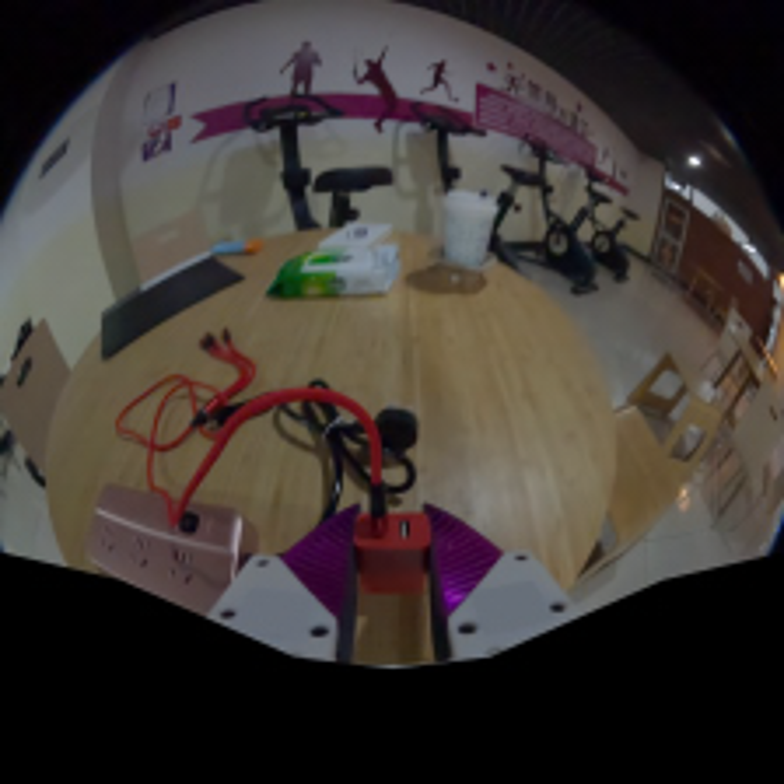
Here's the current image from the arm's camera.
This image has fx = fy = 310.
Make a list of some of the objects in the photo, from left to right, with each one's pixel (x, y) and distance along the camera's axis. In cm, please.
- red charging cable: [225, 351]; 33.5 cm
- green wet wipes pack: [348, 271]; 42.6 cm
- black power cord: [397, 428]; 22.9 cm
- white plastic cup: [467, 215]; 39.8 cm
- exercise bike: [565, 253]; 237.4 cm
- exercise bike: [607, 246]; 286.7 cm

